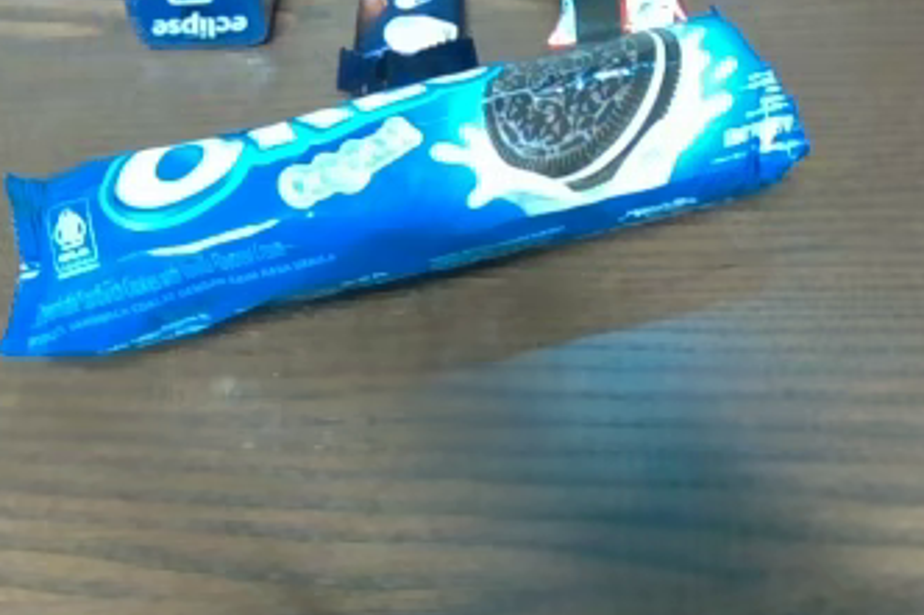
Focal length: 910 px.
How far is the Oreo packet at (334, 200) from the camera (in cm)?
19.7
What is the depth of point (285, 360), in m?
0.217
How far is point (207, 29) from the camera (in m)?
0.263
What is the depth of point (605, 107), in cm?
19.3
